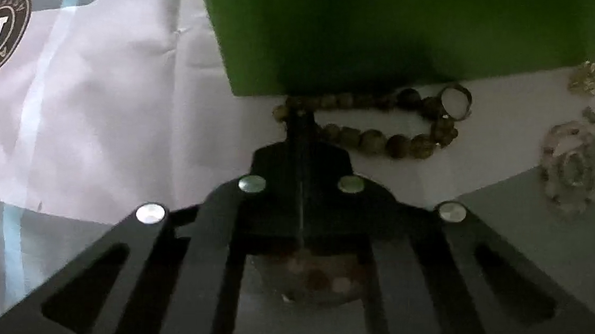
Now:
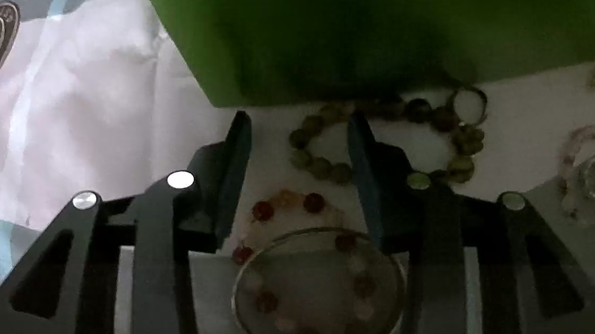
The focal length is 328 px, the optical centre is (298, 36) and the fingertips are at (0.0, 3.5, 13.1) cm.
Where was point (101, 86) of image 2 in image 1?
[117, 75]
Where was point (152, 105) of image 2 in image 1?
[171, 94]
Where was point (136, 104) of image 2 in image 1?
[154, 92]
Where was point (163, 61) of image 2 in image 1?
[182, 52]
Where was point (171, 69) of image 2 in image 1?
[189, 60]
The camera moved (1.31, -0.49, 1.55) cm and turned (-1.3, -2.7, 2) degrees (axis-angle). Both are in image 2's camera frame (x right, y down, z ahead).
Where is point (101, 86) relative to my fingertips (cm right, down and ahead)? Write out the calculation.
In image 1: (117, 75)
Lens distortion: too large to triangulate
Depth ≈ 14.2 cm
Right of the camera ≈ -9.9 cm
Down from the camera ≈ 2.5 cm
Offset = (right, down, depth) - fingertips = (-9.9, 2.5, 14.2) - (0.0, 3.5, 13.1) = (-9.9, -1.0, 1.1) cm
Between the fingers? no
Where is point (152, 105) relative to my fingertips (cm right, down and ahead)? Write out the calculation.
In image 1: (171, 94)
Lens distortion: too large to triangulate
Depth ≈ 13.6 cm
Right of the camera ≈ -6.6 cm
Down from the camera ≈ 3.1 cm
Offset = (right, down, depth) - fingertips = (-6.6, 3.1, 13.6) - (0.0, 3.5, 13.1) = (-6.6, -0.4, 0.5) cm
Between the fingers? no
